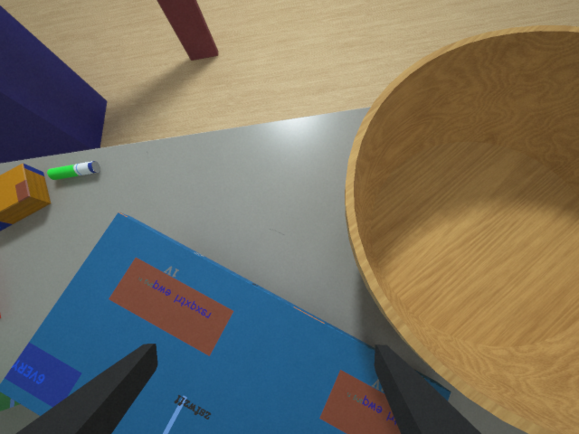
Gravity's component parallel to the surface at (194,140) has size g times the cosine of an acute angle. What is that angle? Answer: 90°
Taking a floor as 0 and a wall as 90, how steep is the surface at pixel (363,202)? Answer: 68°
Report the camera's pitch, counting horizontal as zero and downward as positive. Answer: 72°
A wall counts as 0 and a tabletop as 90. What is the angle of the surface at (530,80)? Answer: 12°
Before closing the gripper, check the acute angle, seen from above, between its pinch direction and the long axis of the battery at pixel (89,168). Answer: 7°
